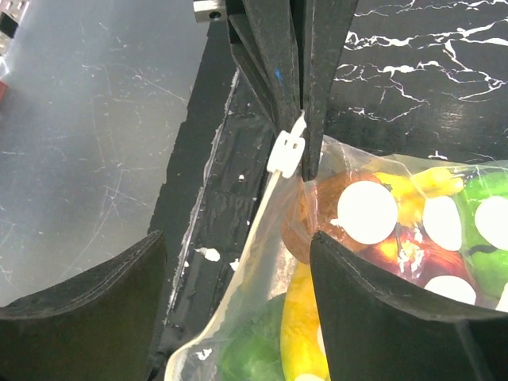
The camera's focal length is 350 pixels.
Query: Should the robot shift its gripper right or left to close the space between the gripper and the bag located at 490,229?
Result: Right.
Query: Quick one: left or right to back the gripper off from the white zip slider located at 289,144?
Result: Left.
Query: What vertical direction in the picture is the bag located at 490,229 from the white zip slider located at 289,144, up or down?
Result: Down.
